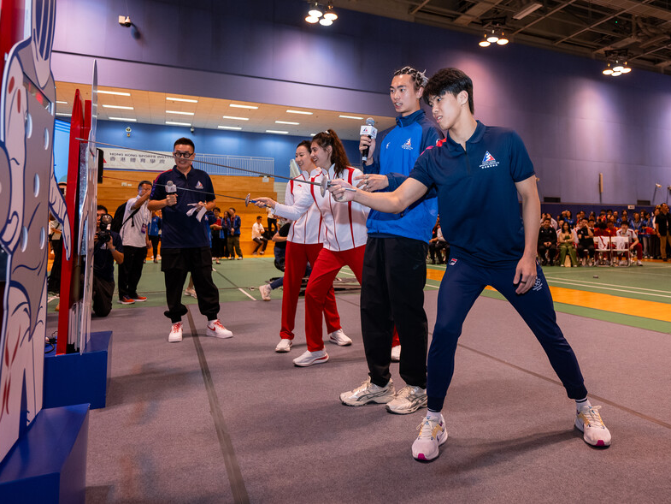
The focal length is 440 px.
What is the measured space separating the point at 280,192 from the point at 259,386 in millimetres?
19224

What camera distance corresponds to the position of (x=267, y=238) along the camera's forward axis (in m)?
17.0

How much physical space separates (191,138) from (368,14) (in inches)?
401

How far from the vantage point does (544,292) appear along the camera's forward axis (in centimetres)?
196

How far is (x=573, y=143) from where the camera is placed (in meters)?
18.5

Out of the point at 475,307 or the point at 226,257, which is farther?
the point at 226,257

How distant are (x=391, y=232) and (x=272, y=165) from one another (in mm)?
20561

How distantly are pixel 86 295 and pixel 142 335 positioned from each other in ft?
6.24

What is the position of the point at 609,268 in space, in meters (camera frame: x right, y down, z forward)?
(7.35, 0.44, 11.81)

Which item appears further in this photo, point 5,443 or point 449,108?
point 449,108

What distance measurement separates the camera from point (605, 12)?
16434 mm

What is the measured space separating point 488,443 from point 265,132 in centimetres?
2137

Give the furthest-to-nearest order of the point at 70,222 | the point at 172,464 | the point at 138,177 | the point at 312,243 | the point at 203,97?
the point at 138,177 → the point at 203,97 → the point at 312,243 → the point at 70,222 → the point at 172,464

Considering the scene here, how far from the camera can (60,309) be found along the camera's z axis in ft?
7.77

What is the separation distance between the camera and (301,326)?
474 centimetres

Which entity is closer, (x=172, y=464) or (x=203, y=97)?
(x=172, y=464)

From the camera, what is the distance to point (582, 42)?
18415 millimetres

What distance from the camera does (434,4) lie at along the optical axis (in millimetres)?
16199

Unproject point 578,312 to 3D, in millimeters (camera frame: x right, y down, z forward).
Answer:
(2886, 722, 5248)

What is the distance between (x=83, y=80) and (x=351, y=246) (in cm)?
1284

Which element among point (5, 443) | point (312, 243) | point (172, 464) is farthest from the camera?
point (312, 243)

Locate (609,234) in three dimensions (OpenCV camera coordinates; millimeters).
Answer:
(8061, -529, 12994)

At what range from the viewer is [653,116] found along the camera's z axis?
2024cm
